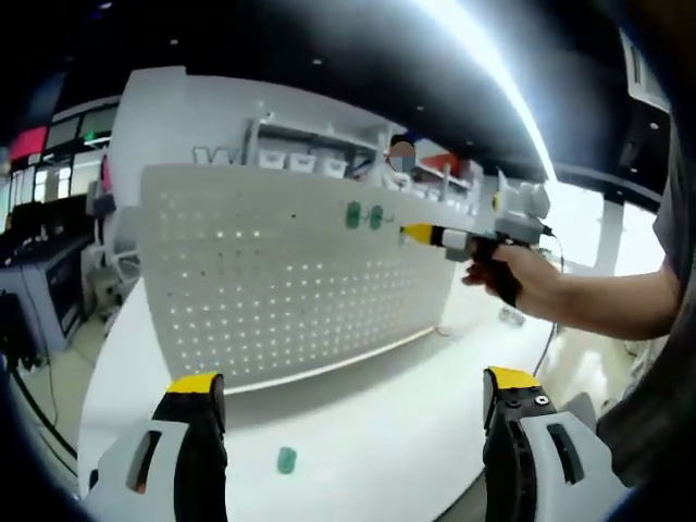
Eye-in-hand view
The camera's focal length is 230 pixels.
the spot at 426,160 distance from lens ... 388 centimeters
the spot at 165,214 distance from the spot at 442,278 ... 63 centimeters
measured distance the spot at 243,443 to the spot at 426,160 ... 457 centimeters
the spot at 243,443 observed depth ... 24 centimeters
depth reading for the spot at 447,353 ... 55 centimeters
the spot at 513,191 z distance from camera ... 21 centimeters
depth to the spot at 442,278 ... 61 centimeters
